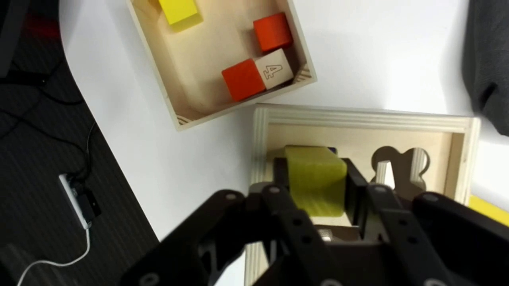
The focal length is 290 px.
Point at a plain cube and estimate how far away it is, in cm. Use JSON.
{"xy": [241, 74], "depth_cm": 24.8}
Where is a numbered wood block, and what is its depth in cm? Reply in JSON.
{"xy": [272, 66], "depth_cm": 27.3}
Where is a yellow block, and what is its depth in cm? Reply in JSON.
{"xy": [181, 12], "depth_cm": 26.7}
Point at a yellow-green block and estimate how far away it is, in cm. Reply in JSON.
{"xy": [317, 169], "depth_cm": 15.7}
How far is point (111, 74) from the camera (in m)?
0.312
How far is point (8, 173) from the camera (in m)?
1.130
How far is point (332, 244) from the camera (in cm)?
9.7
